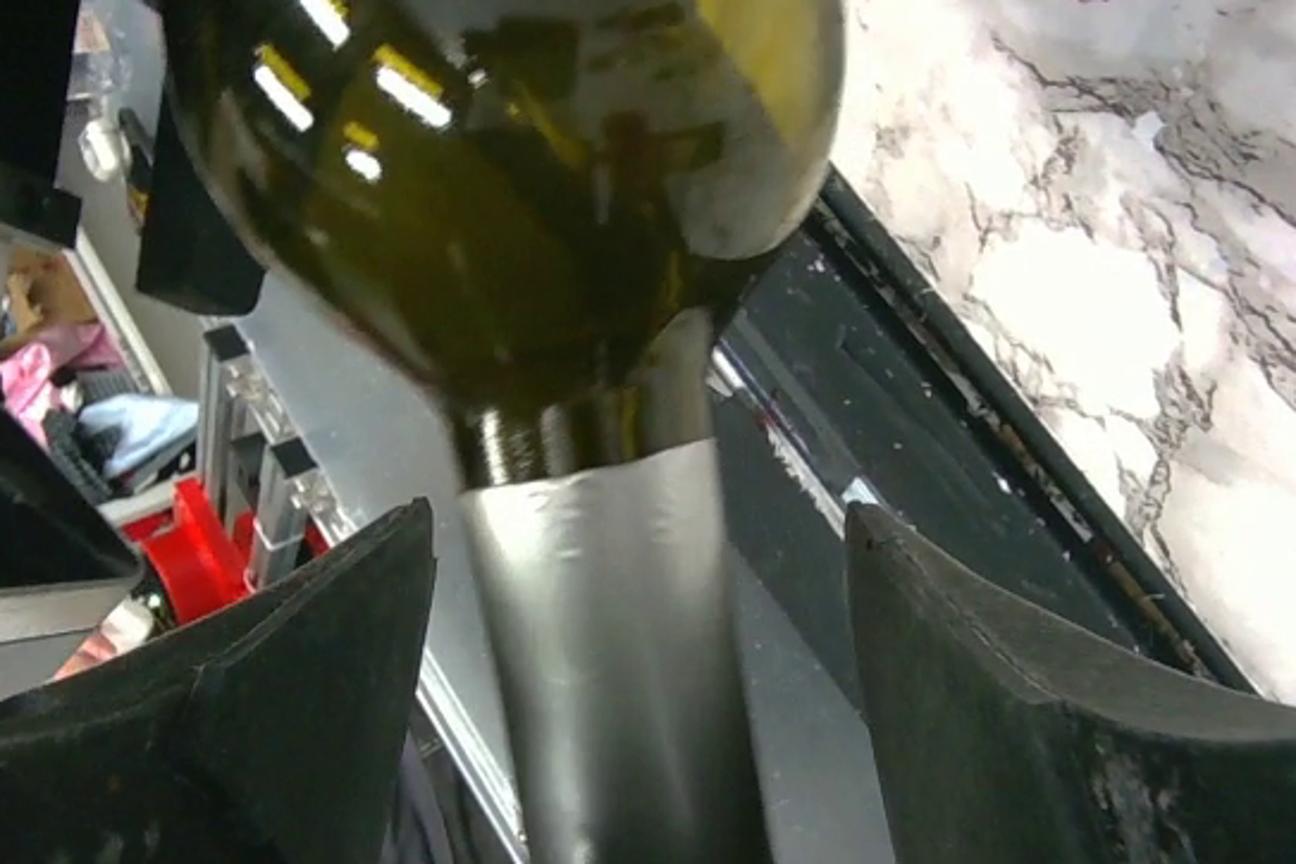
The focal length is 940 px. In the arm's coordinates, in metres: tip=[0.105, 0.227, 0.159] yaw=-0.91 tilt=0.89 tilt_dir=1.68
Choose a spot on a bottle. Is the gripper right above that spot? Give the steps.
Bottle: at (504, 68)
Going straight down, the gripper lands at: (1069, 290)
Error right in the image ≈ 0.028 m (measured in the arm's xy plane; from this camera angle, the point appears left of the landing spot)
Error up in the image ≈ 0.073 m
Image right, in the arm's axes = (cos(yaw), sin(yaw)) = (cos(-0.91), sin(-0.91)) = (0.614, -0.790)
Image up, in the arm's axes = (-sin(yaw), cos(yaw)) = (0.790, 0.614)
Move = error right · image right + error up · image up = 0.028 · (0.614, -0.790) + 0.073 · (0.790, 0.614) = (0.075, 0.023) m
Target = tip + move = (0.105, 0.227) + (0.075, 0.023) = (0.180, 0.250) m
Length of the move = √(0.075² + 0.023²) = 0.078 m
Lined up (within 0.02 m)? 0.078 ≥ 0.02, so no
